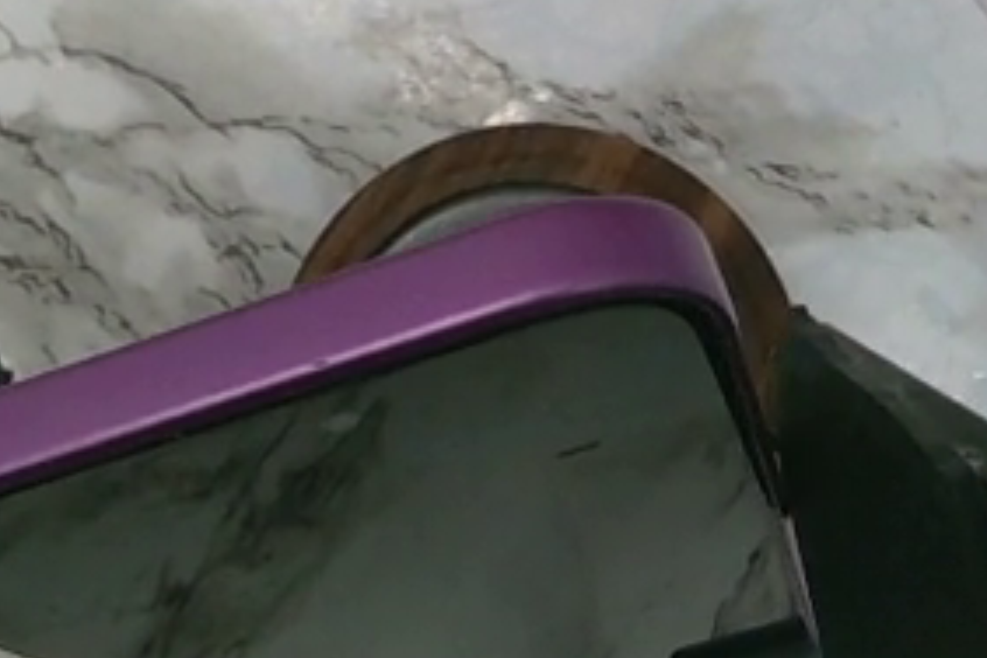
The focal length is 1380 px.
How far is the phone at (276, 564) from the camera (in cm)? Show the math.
Actual span ≈ 6.9 cm
Edges: (19, 654), (754, 400)
Apparent span = sqrt((754 - 19)^2 + (654 - 400)^2) = 778 px
Distance = focal length * actual span / apparent span = 1380 * 6.9 / 778 = 12.2 cm
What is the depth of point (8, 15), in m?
0.27
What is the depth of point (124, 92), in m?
0.27
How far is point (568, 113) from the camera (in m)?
0.25
